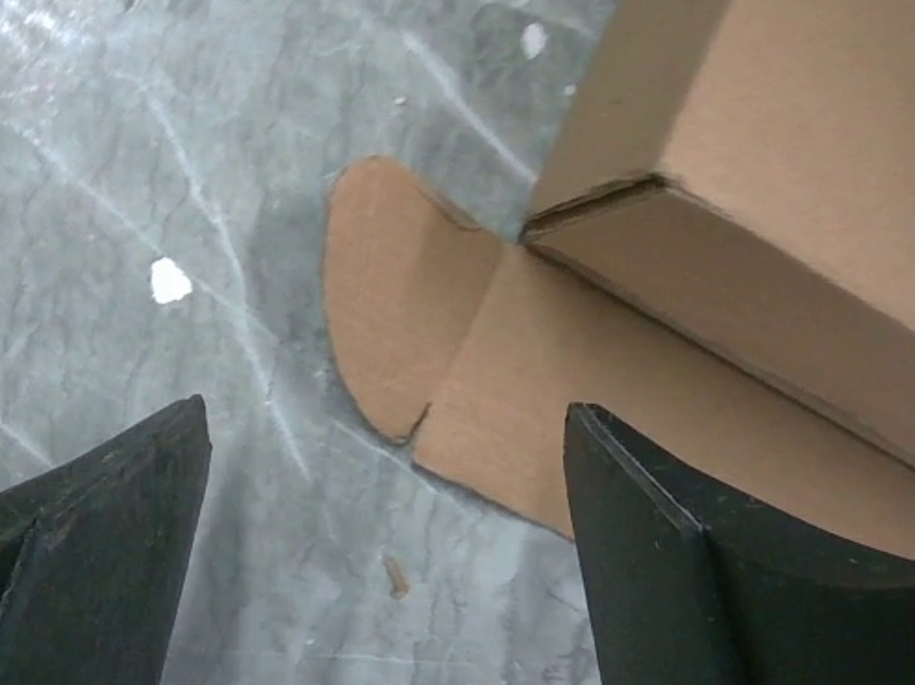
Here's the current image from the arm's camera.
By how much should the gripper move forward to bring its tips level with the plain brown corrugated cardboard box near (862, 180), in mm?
30 mm
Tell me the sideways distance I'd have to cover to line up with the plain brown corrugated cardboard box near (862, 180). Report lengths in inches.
Right by 3.3 in
